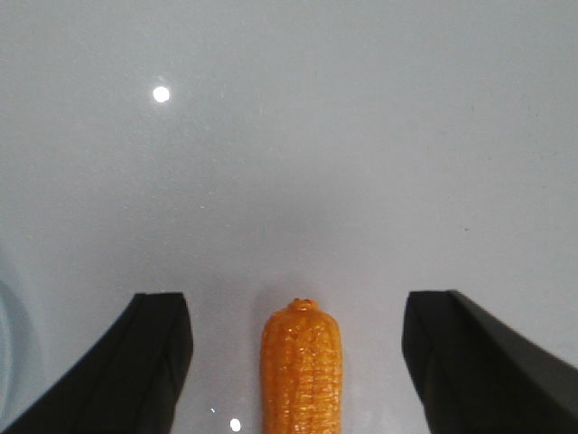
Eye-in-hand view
1. Looking at this photo, what's the depth of the spot at x=371, y=411?
0.260 metres
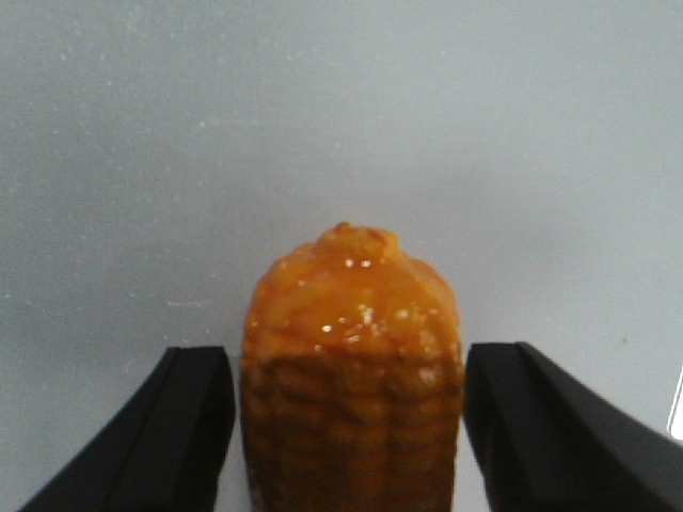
2. Looking at this photo, what's the depth of the spot at x=173, y=20?
0.116 metres
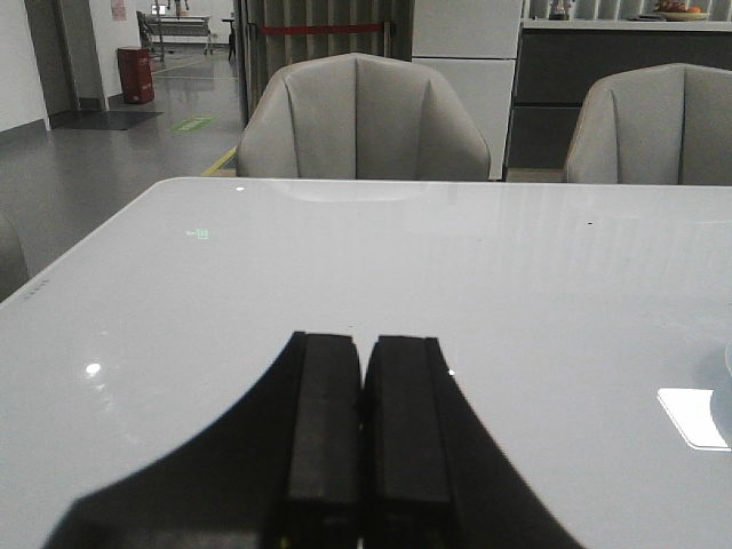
3. Looking at this photo, what's the depth of the spot at x=372, y=134?
1.164 metres
